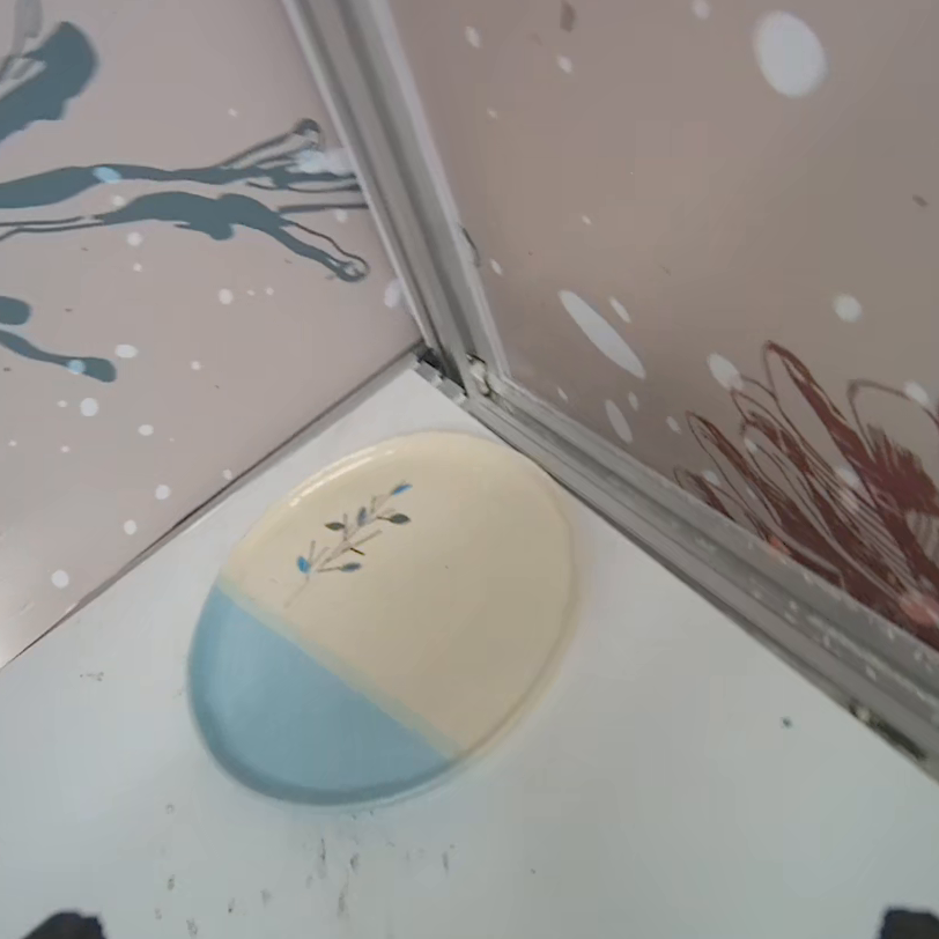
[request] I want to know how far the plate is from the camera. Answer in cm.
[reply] Estimated at 39.1 centimetres.
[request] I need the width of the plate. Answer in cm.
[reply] Maybe 20.5 centimetres.
